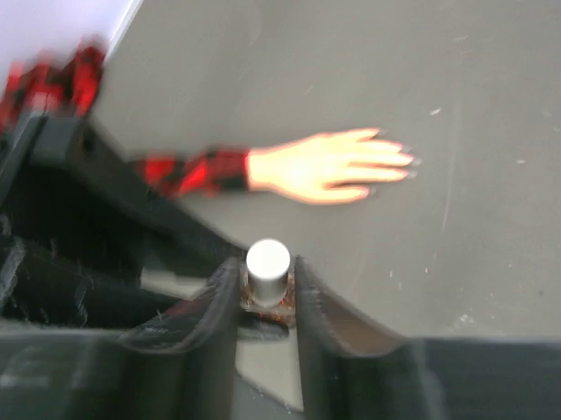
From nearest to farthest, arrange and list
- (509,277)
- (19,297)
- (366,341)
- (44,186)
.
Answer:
(366,341), (19,297), (44,186), (509,277)

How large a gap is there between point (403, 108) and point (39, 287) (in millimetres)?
458

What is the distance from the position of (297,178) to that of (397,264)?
0.516 ft

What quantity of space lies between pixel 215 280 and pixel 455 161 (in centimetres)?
40.5

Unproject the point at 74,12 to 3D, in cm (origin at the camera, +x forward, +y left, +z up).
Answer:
(58.7, 33.8, 32.5)

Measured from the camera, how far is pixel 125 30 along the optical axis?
0.612 meters

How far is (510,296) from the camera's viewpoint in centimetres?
38.8

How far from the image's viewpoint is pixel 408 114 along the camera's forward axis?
1.516ft

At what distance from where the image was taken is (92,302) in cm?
10.8

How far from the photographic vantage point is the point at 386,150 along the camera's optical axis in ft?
1.465

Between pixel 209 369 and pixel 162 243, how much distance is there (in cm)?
9.2

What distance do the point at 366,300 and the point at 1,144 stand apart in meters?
0.386

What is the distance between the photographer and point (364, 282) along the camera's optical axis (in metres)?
0.428

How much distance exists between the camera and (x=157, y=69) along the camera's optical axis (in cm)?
57.6

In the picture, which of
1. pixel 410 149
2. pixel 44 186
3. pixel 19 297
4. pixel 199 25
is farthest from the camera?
pixel 199 25

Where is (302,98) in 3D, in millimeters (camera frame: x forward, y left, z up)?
(503, -31, 155)

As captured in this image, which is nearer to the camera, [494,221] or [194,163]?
[494,221]

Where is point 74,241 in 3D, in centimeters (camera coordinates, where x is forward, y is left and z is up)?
(12.8, 7.4, -1.1)

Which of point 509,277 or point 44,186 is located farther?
point 509,277

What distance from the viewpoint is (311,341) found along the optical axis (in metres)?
0.081

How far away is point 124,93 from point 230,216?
288mm

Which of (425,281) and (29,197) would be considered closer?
(29,197)

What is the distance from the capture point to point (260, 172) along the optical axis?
448 mm
